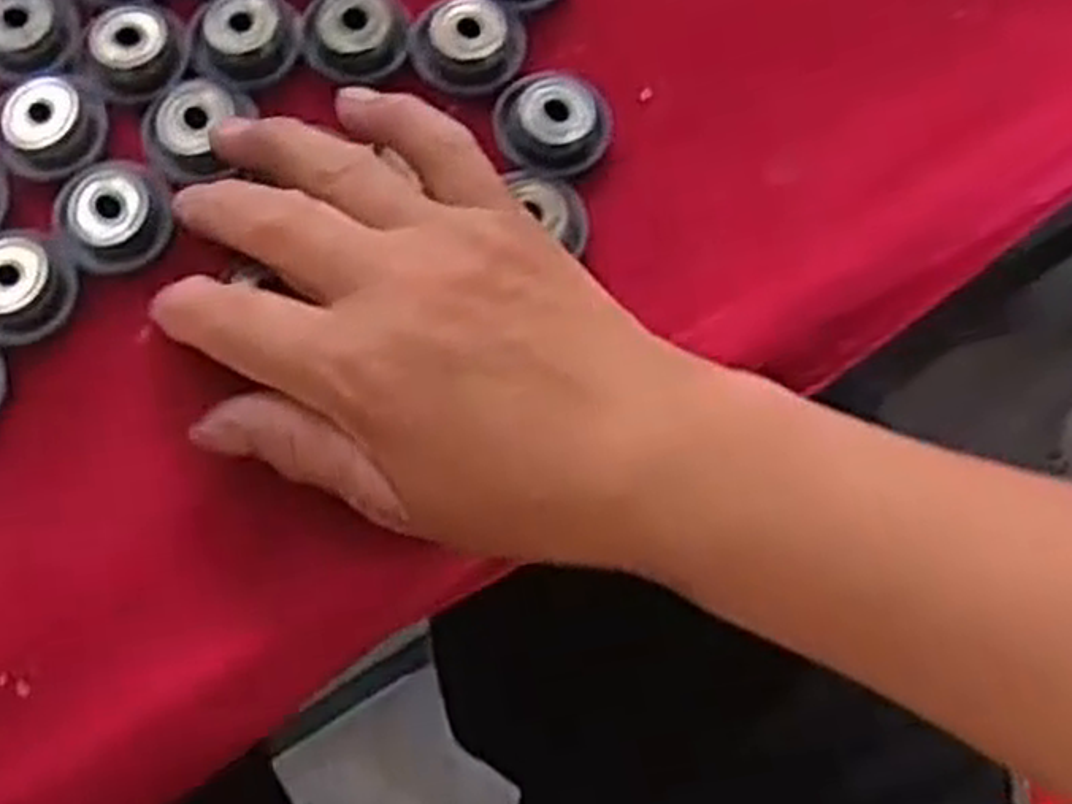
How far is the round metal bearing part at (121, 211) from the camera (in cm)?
35.7
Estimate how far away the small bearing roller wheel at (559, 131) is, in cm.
37.0
